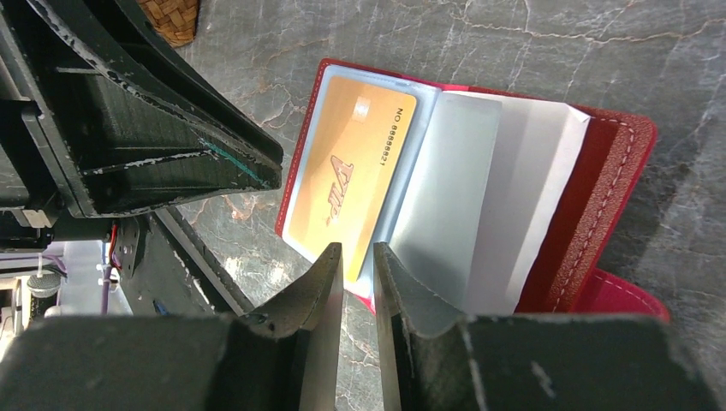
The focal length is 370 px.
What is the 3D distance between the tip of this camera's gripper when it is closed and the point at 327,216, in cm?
3.4

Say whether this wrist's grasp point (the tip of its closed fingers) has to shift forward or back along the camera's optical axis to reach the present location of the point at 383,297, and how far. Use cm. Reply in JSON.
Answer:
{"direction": "back", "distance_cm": 5.6}

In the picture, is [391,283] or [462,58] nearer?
[391,283]

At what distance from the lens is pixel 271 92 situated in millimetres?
237

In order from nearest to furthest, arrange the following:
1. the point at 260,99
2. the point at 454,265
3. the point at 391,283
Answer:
the point at 391,283, the point at 454,265, the point at 260,99

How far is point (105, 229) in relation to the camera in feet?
1.416

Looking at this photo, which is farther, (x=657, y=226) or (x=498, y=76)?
(x=498, y=76)

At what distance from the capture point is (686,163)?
10.0cm

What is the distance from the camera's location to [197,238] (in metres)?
0.311

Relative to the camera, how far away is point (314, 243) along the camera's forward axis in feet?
0.601

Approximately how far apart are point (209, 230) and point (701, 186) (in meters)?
0.290

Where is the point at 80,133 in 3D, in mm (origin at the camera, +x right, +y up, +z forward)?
(-105, 28, 138)

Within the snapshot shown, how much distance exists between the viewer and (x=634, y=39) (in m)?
0.108

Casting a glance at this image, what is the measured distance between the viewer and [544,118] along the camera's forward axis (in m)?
0.112

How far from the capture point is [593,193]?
0.106m

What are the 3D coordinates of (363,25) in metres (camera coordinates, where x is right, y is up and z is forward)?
(0.001, 0.090, 0.183)

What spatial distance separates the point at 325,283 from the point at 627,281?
0.087 metres

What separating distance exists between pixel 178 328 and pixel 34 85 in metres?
0.134

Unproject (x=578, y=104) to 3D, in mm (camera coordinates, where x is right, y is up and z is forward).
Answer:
(70, 33, 118)

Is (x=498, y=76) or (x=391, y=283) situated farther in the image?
(x=498, y=76)

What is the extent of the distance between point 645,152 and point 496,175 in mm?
39

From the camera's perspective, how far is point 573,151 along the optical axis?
108 mm

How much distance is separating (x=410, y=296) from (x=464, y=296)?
0.140 ft

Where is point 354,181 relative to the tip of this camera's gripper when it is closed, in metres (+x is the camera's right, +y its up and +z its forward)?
(-0.002, 0.029, 0.017)

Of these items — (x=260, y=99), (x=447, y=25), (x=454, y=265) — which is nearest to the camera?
(x=454, y=265)

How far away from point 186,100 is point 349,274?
10.0 centimetres

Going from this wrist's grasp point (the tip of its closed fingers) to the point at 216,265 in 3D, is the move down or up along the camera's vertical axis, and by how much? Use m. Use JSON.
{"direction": "down", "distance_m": 0.029}
